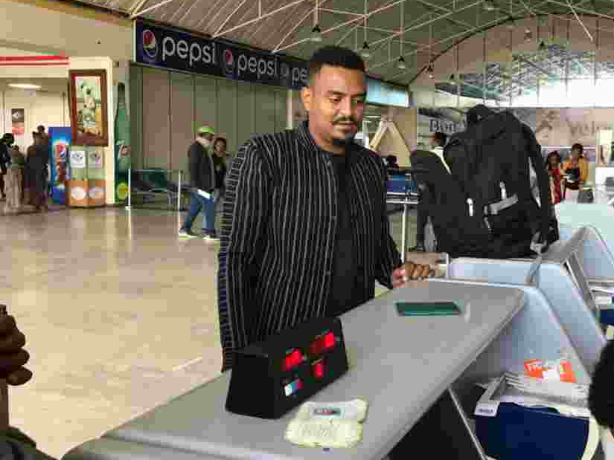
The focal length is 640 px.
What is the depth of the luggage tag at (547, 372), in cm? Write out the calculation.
Edges: (523, 371), (575, 371)
Real size ≈ 15.0 cm
Size in the image = 575 - 523 = 52 px
Distance from the camera = focal length * real size / size in the image = 640 * 15.0 / 52 = 184.6 cm
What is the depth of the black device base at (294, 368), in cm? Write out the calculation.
Edges: (225, 401), (345, 345)
Real size ≈ 20.9 cm
Size in the image = sqrt((345 - 225)^2 + (401 - 345)^2) = 132 px
Distance from the camera = focal length * real size / size in the image = 640 * 20.9 / 132 = 101.3 cm
